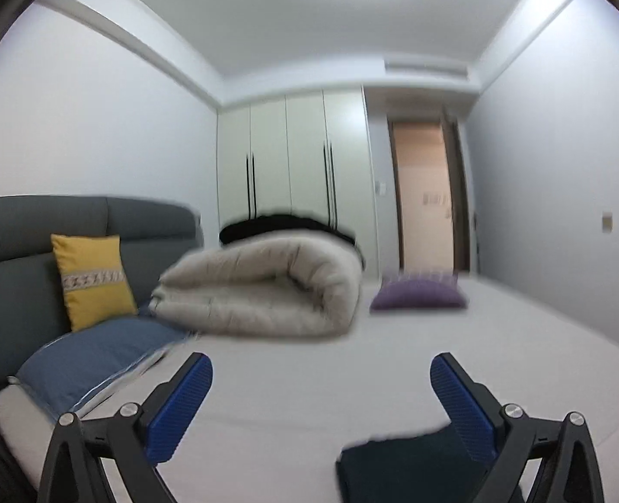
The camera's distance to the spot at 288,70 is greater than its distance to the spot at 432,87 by 29 cm.
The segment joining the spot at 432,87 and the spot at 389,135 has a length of 79 cm.
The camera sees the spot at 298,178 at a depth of 239 cm.
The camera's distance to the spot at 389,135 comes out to 262 cm.
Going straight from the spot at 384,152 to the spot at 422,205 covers 81 cm.
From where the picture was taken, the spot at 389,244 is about 269 cm away.
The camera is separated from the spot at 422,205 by 296 cm.
